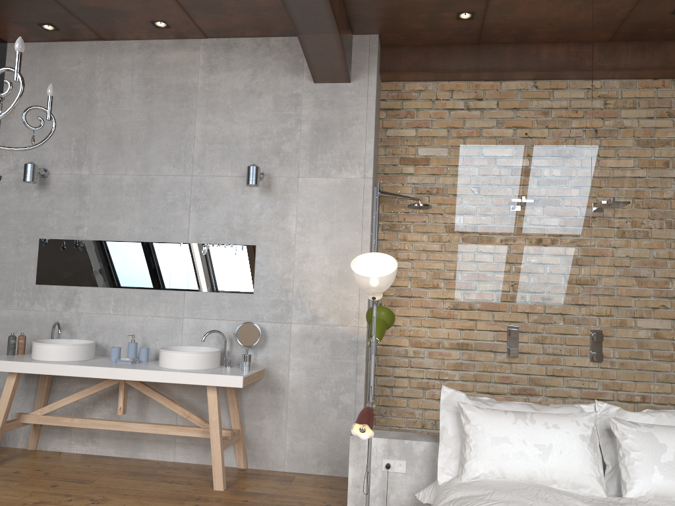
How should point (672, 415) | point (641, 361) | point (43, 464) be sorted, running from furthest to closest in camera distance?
point (43, 464)
point (641, 361)
point (672, 415)

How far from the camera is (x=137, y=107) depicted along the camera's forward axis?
4.78 m

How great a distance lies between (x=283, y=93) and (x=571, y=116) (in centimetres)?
215

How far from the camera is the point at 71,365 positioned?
4072 mm

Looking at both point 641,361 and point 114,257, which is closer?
point 641,361

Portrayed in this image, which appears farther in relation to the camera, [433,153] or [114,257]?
[114,257]

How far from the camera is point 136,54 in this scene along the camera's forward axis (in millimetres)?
4817

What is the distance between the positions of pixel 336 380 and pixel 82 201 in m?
2.52

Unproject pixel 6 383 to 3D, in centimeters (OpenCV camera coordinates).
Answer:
(-240, 95, 424)

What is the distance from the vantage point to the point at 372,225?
378cm

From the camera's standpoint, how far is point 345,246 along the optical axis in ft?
14.6

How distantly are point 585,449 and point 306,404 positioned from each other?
2069 mm

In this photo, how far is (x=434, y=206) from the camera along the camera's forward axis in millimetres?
3736

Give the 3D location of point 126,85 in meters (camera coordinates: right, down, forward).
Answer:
(-1.73, -1.38, 4.81)

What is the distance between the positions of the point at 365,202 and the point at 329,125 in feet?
3.33

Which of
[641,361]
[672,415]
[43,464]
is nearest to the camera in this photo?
[672,415]

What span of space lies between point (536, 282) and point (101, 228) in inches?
132

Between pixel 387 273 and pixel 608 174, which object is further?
pixel 608 174

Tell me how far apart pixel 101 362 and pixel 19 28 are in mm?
2773

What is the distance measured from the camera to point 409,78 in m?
3.83

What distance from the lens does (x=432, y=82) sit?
3.80 metres

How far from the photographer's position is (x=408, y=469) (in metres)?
3.43

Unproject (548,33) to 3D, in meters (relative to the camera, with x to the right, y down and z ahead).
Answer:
(1.34, -1.40, 3.72)
